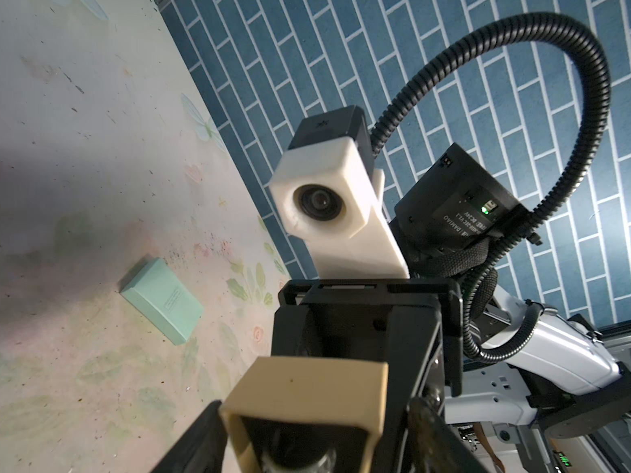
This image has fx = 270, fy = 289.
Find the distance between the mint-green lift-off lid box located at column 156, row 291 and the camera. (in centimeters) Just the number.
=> 28.3
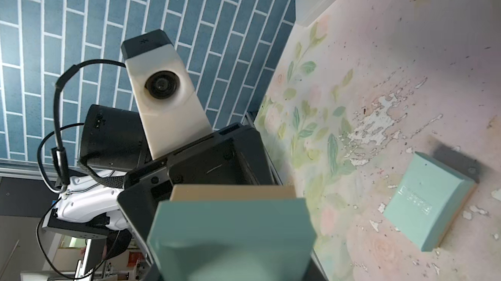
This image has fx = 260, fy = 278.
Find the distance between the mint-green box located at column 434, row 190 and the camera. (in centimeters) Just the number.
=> 25.1
